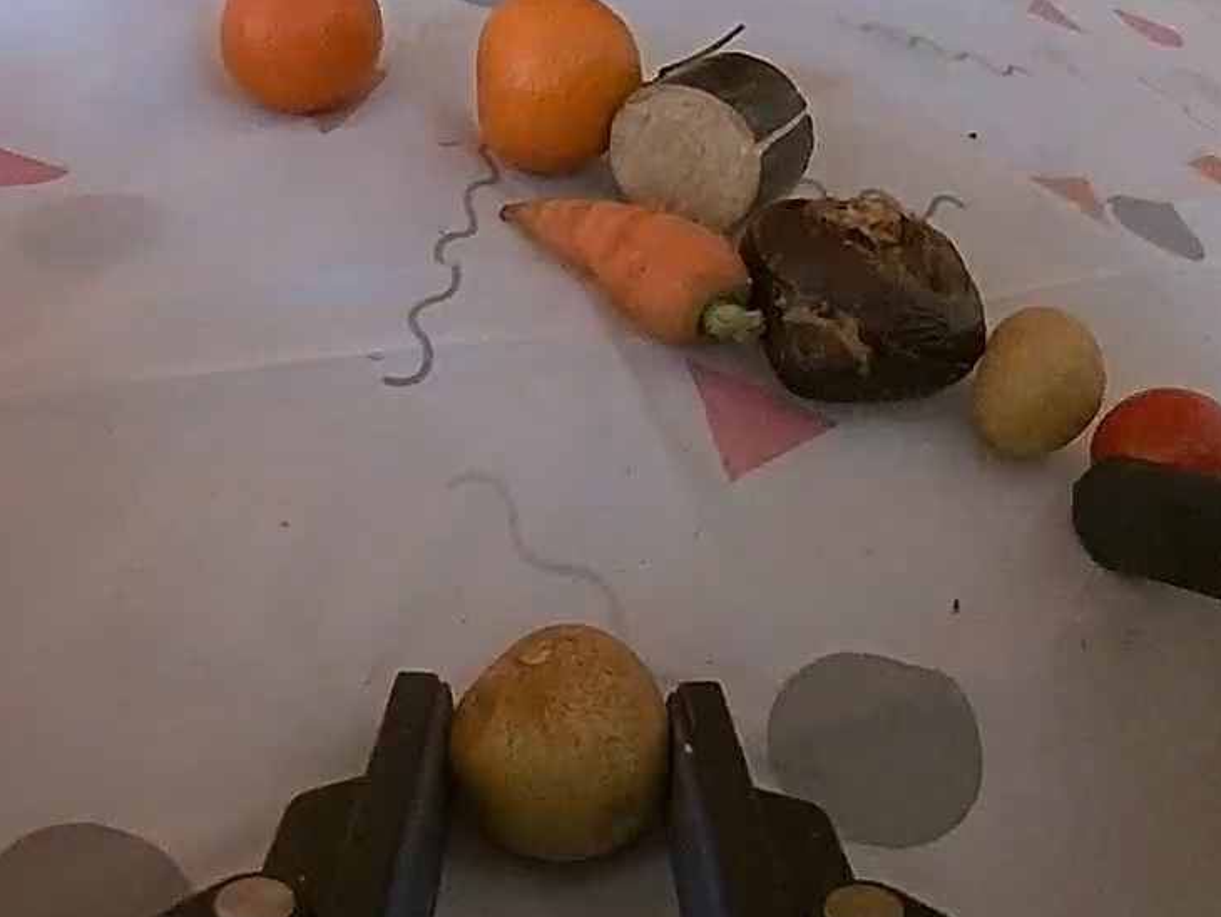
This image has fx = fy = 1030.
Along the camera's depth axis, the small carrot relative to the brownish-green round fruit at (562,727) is farther.
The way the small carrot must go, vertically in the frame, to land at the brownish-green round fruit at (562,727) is down.
